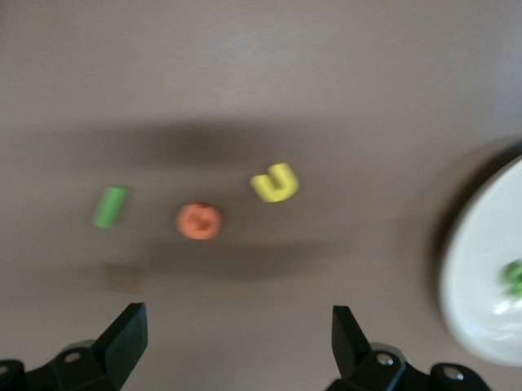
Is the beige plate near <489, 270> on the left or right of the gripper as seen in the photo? Right.
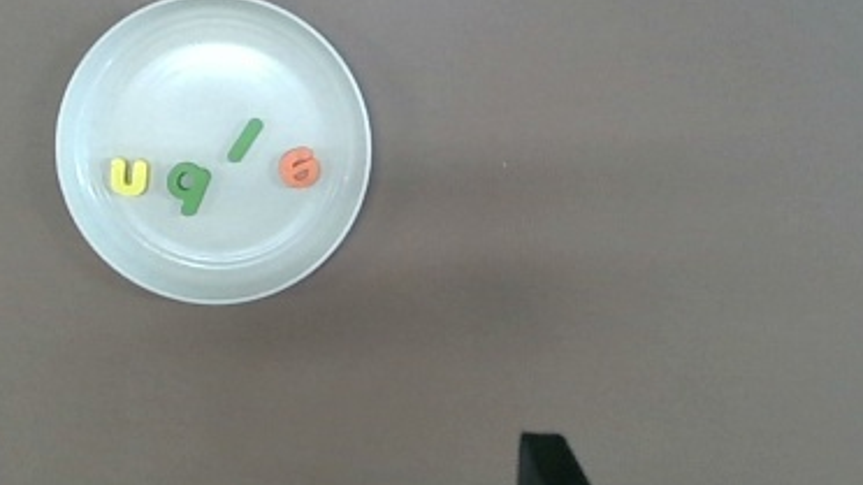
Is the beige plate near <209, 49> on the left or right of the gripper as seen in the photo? Left.
